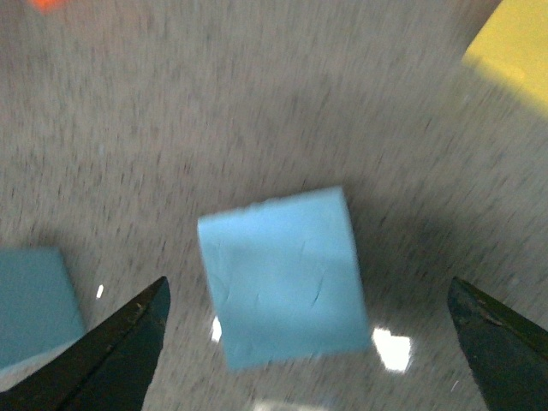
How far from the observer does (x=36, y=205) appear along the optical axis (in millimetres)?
211

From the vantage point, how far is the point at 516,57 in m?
0.162

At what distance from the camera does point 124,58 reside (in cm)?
21.3

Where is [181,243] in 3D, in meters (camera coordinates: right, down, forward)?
(-0.052, 0.019, 0.193)

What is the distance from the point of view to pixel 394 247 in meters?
0.174

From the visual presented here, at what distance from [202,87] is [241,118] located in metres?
0.032

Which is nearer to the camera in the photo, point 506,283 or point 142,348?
point 142,348

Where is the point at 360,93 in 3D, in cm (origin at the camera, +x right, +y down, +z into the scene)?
(4.7, -6.3, 18.6)

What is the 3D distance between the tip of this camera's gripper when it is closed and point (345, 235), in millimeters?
29

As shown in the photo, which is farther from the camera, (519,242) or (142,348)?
(519,242)

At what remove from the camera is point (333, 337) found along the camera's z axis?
0.117 m

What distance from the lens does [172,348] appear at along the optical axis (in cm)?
18.7

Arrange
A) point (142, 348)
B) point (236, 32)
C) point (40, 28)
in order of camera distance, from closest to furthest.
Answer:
point (142, 348)
point (236, 32)
point (40, 28)

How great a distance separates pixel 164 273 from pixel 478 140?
18.2cm

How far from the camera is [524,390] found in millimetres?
72

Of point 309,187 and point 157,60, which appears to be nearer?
point 309,187

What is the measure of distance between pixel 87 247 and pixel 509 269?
0.754 ft

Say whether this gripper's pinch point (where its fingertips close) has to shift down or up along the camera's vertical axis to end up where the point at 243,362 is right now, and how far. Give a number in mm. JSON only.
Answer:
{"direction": "down", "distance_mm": 32}

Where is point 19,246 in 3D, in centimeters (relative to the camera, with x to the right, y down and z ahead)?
(-15.9, 2.3, 21.0)

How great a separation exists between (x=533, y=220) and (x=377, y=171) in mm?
78

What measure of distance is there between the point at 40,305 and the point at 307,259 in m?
0.145

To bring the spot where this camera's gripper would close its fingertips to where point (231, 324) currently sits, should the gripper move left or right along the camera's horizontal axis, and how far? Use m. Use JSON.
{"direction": "left", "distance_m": 0.023}

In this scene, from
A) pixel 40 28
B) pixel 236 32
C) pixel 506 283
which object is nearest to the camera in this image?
pixel 506 283

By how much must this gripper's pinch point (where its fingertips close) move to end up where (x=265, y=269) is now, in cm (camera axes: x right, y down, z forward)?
(-1.1, -0.1, 2.2)

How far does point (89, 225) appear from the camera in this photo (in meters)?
0.204

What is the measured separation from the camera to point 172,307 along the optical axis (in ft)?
0.622

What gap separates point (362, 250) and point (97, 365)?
0.136 metres
